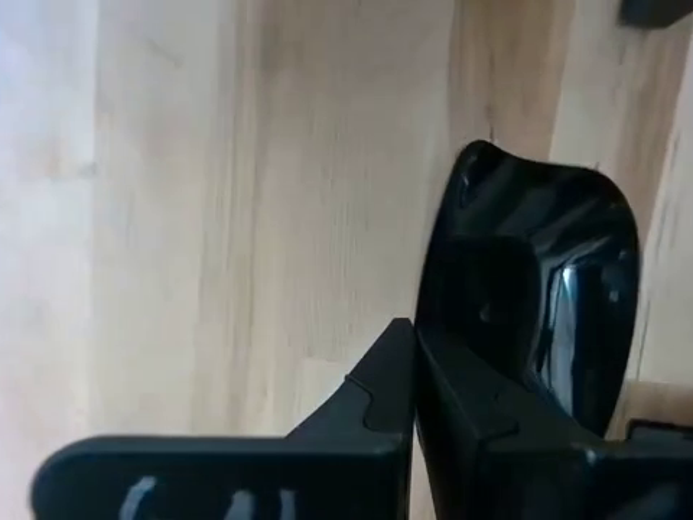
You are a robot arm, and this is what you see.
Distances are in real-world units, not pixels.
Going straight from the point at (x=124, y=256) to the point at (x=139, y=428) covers 7.7 cm.
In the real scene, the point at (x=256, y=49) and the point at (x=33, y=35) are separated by 8.9 cm, point to point.
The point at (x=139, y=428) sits 21.1 cm from the camera.
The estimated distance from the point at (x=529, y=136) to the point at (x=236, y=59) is 11.9 cm.
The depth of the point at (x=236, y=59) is 18.6 cm.
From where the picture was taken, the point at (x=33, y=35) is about 19.3 cm away.
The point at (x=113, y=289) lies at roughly 20.3 cm from the camera.
